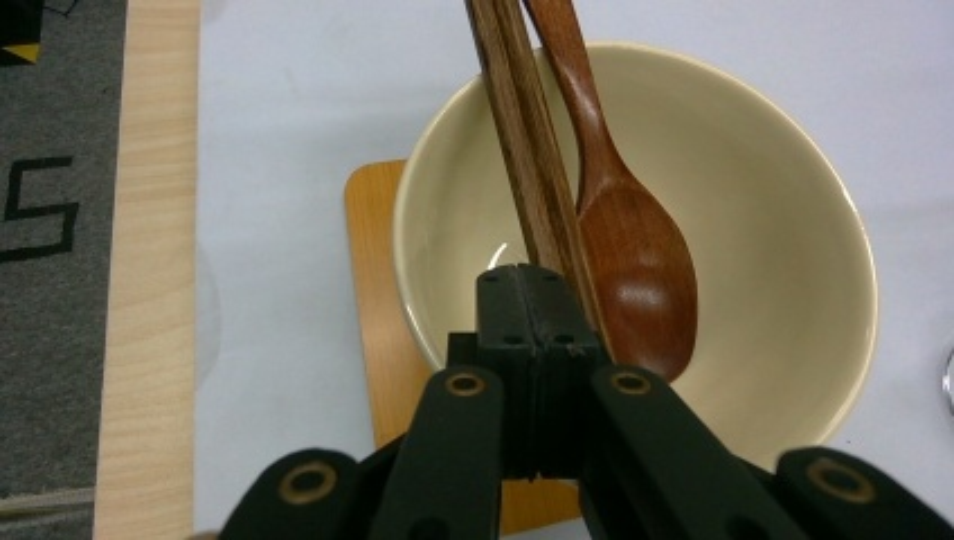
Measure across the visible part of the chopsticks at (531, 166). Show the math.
Physical size ≈ 1.3 cm
Edge pixels: (507, 173), (561, 159)
Size in the image = √((561 − 507)² + (173 − 159)²) = 56 px
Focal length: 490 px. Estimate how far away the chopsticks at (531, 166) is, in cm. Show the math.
Distance = focal length × physical size ÷ size in the image = 490 × 1.3 ÷ 56 = 11.4 cm
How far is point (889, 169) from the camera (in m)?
0.219
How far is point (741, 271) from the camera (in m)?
0.156
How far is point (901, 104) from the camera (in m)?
0.234
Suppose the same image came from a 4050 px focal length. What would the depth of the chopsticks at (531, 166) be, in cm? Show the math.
Distance = focal length × physical size ÷ size in the image = 4050 × 1.3 ÷ 56 = 94.0 cm
